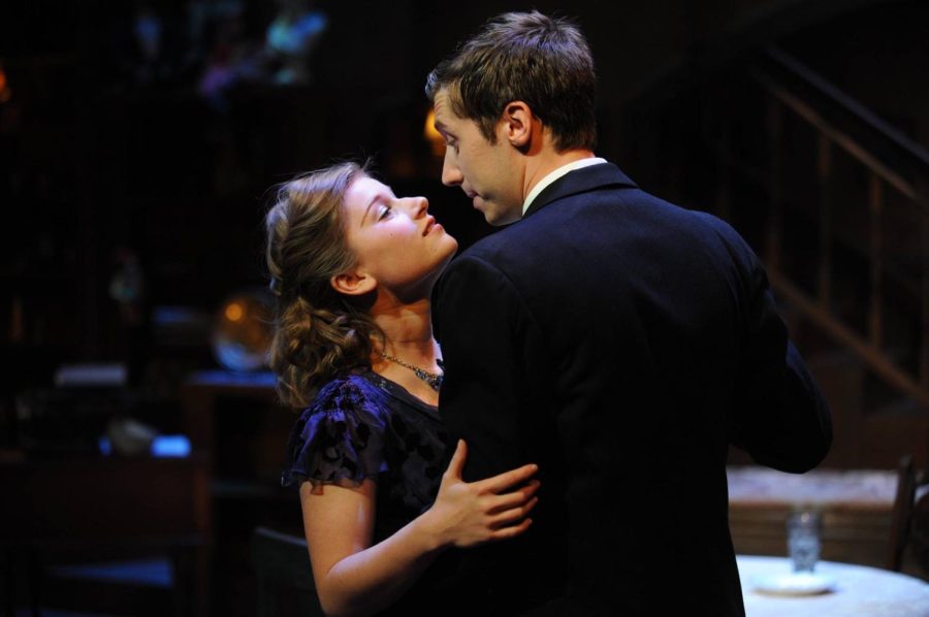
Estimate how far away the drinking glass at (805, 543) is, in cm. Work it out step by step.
Endpoints: (805, 506), (805, 572)
Physical span ≈ 14.0 cm
Span in pixels = 572 − 506 = 66 px
Focal length ≈ 2500 px
Depth = focal length × physical span / span in pixels = 2500 × 14.0 / 66 = 530.3 cm
